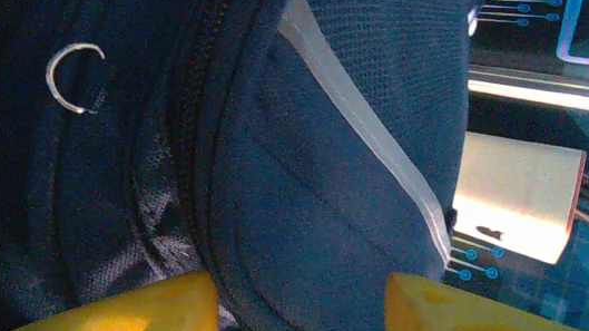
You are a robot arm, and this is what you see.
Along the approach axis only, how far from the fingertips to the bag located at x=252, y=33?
Approximately 1.6 cm.
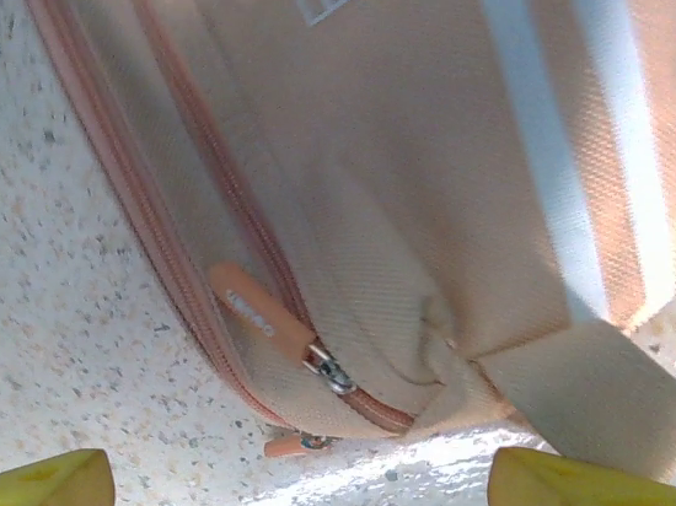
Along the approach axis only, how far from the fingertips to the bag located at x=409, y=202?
Approximately 5.1 cm.
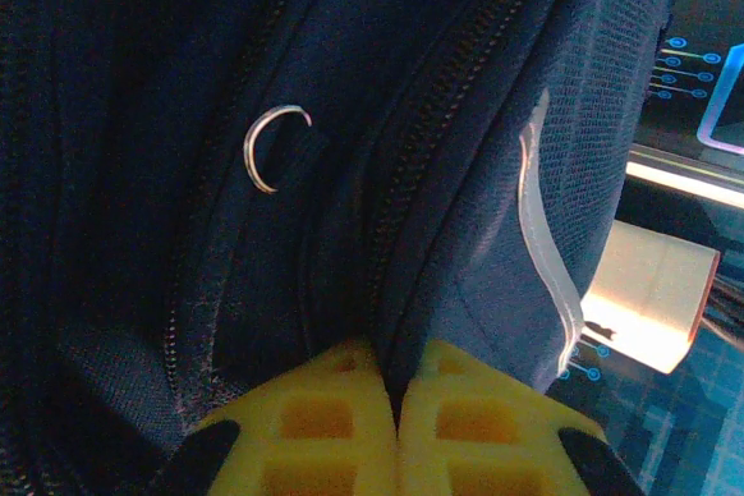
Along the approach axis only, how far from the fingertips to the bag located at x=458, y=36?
Approximately 1.3 cm.
